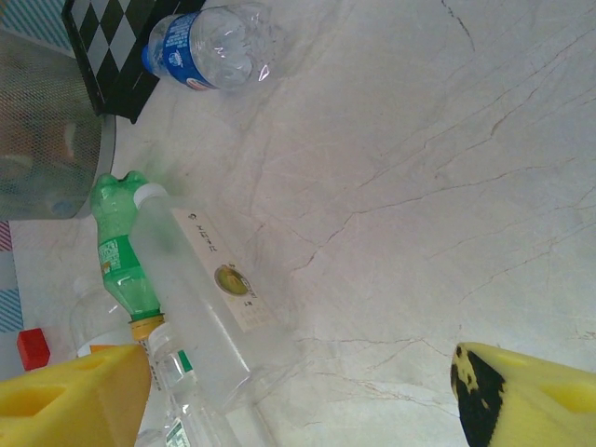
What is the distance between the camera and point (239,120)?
30.8 centimetres.
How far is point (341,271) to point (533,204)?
11.6 centimetres.
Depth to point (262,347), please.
24.3 centimetres.
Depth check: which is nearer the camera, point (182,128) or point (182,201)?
Point (182,201).
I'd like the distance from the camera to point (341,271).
24.4 centimetres.
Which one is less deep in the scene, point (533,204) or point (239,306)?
Point (533,204).
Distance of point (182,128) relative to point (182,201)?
9.6 centimetres.
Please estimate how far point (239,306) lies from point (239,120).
15.4 centimetres.
